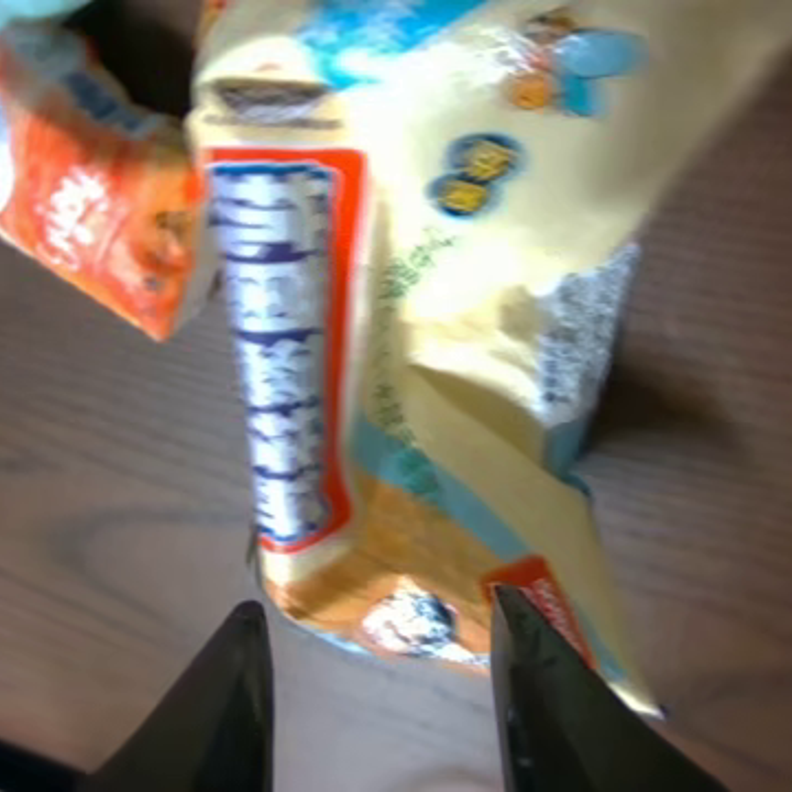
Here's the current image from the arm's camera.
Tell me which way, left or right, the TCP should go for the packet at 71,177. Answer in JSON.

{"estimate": "left"}

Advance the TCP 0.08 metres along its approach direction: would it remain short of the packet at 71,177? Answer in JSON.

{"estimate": true}

